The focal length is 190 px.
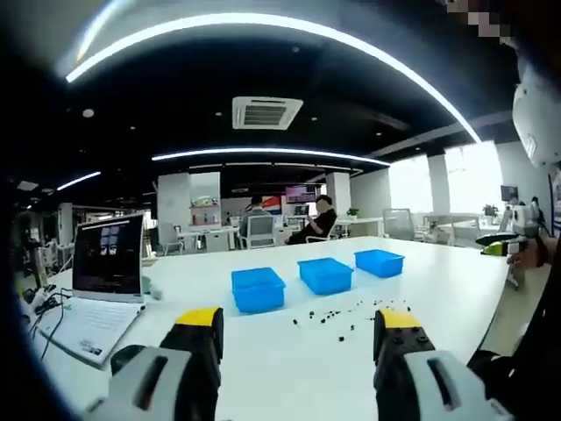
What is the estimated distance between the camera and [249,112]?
85.73 inches

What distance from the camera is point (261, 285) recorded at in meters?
0.52

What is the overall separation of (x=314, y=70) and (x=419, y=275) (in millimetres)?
2239

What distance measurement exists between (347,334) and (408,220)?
2.42 metres

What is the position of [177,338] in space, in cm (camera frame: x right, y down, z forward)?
(-5.8, 5.5, 6.6)

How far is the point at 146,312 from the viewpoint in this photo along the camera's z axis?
30.7 centimetres

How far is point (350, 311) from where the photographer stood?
346 millimetres

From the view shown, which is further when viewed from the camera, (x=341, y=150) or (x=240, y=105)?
(x=341, y=150)

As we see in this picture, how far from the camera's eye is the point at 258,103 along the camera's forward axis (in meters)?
1.97

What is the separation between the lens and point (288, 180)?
529.2 cm

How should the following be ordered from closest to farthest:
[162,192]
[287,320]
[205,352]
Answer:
1. [205,352]
2. [287,320]
3. [162,192]

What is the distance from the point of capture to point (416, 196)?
409.9 centimetres

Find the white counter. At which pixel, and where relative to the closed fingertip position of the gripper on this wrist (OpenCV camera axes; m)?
(289,368), offset (-0.003, 0.144, 0.075)

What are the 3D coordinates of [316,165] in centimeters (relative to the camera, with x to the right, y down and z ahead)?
(60.5, -169.7, 487.9)

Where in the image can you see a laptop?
(105, 272)

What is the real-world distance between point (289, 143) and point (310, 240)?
2364 mm

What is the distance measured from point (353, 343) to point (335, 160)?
515.5 centimetres

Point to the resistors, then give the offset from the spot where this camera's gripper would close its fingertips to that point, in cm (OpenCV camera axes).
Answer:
(337, 312), offset (9.4, 12.8, 22.4)

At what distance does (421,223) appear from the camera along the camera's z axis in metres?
4.04

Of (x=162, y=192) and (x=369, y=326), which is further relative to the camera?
(x=162, y=192)
